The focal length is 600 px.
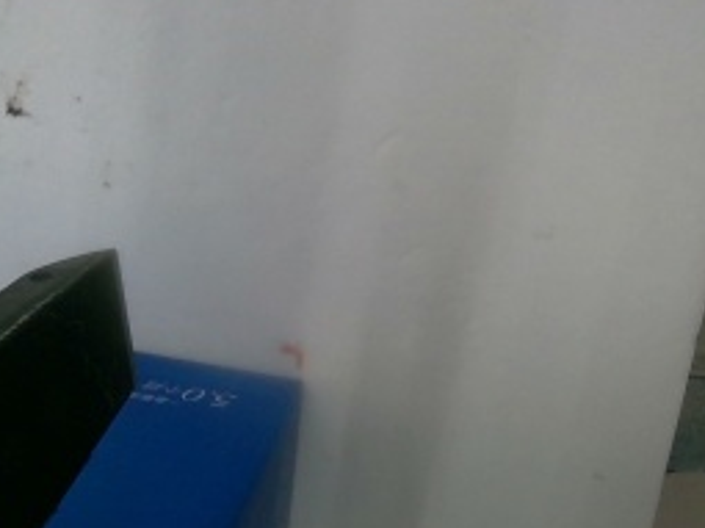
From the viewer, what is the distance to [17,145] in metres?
0.22

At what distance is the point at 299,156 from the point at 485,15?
0.258 feet

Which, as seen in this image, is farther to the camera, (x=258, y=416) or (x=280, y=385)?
(x=280, y=385)

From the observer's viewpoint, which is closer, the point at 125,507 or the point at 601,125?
the point at 125,507

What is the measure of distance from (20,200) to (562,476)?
0.23 m

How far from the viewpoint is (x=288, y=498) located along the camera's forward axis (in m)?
0.23

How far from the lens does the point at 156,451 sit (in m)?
0.17

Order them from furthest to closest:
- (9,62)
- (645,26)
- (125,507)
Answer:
1. (9,62)
2. (645,26)
3. (125,507)

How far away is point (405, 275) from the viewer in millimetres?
218

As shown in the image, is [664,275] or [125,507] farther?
[664,275]

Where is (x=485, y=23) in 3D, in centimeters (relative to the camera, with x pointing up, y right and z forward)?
(8.0, 4.4, 19.7)

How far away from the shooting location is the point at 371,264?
0.22 meters

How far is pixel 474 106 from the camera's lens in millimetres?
203

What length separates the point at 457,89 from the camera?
0.665 feet

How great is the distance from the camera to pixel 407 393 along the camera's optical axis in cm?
22.7

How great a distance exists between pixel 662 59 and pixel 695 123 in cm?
2.4

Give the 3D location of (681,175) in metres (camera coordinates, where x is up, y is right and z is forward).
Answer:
(0.030, 0.112, 0.201)

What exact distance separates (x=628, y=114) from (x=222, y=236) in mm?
148

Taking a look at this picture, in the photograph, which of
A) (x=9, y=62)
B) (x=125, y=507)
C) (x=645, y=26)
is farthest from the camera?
(x=9, y=62)

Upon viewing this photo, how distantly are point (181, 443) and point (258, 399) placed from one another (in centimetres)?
3.7

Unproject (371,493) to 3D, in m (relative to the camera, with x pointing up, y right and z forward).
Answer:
(-0.090, 0.008, 0.237)

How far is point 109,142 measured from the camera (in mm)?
219

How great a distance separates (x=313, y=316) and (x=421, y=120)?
81 mm
